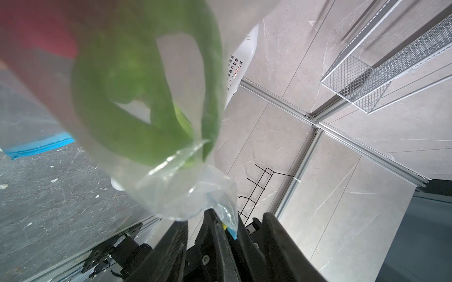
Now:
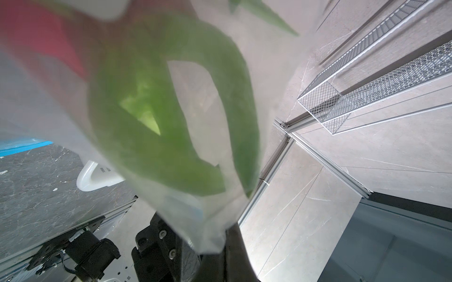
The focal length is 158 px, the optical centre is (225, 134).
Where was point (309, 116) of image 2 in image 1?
[337, 100]
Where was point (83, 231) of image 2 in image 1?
[125, 237]
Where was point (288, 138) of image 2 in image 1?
[316, 129]
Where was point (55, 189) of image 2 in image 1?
[97, 196]
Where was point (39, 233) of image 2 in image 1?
[89, 238]
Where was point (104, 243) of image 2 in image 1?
[143, 248]
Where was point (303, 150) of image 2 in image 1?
[335, 140]
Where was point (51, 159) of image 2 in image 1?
[91, 168]
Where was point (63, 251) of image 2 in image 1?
[110, 256]
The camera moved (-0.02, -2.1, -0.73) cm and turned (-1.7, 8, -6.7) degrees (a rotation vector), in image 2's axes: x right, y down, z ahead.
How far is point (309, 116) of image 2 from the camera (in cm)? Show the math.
In image 1: (337, 100)
Lens distortion: small
With the camera's turn undone = (337, 100) rotated by (1.7, -8, 6.7) degrees = (310, 109)
Disparity in y = 109 - 116 = -7 px, too small to triangulate
Depth ≈ 63.0 cm
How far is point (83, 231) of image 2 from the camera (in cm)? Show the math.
In image 1: (125, 237)
Lens distortion: small, but non-square pixels can throw off triangulation
Depth ≈ 47.5 cm
